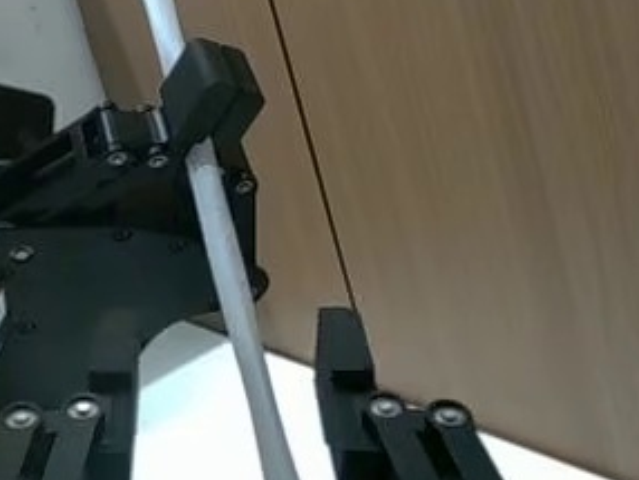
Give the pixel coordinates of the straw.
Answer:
[235, 286]

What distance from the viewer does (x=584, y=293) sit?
1.761 feet

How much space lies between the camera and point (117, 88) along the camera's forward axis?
0.943m

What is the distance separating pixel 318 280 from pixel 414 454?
607 mm

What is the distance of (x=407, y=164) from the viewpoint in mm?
613

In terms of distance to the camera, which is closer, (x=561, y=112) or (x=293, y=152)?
(x=561, y=112)

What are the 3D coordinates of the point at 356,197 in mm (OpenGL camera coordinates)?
(26, 33, -674)

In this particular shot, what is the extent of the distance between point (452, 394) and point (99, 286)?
1.490 ft

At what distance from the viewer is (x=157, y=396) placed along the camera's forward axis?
2.745 ft

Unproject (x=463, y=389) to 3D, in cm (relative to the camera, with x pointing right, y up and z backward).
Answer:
(9.9, -10.4, -66.1)

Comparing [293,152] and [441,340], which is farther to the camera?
[293,152]

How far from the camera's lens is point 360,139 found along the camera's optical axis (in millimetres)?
644

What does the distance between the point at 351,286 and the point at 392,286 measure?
0.173ft

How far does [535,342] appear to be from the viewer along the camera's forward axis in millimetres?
587

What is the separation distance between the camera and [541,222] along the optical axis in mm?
540

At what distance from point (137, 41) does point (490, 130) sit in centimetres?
45.1

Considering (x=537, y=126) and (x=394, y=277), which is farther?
(x=394, y=277)

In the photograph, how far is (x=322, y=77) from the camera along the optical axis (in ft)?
2.128
